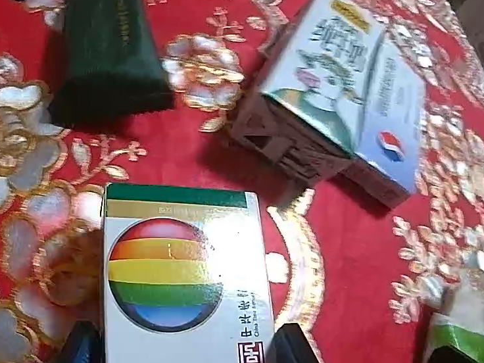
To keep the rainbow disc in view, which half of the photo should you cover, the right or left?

right

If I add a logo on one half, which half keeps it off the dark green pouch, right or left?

right

